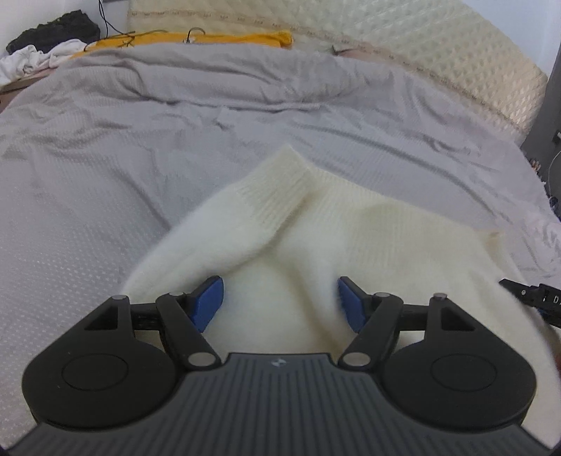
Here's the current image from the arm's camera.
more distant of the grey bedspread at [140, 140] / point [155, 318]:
the grey bedspread at [140, 140]
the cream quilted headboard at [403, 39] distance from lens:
25.7 inches
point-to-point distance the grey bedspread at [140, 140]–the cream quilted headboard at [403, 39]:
33.9 inches
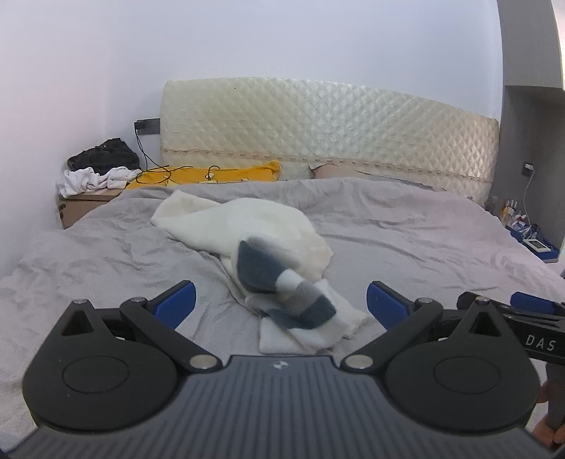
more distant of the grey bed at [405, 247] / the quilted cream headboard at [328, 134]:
the quilted cream headboard
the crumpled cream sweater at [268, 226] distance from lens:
25.2 inches
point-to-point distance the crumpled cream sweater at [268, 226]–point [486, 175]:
49.6 inches
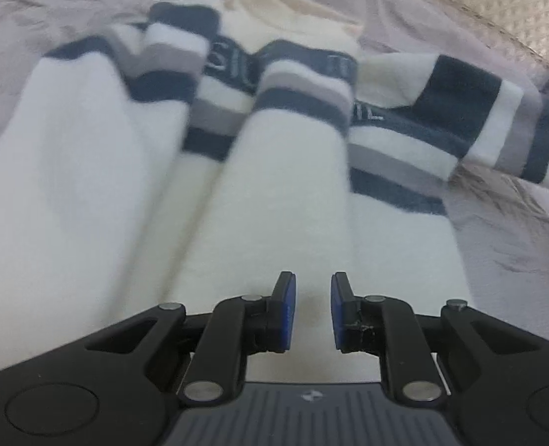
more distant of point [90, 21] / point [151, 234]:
point [90, 21]
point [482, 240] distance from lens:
13.9 inches
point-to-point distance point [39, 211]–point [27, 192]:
0.7 inches
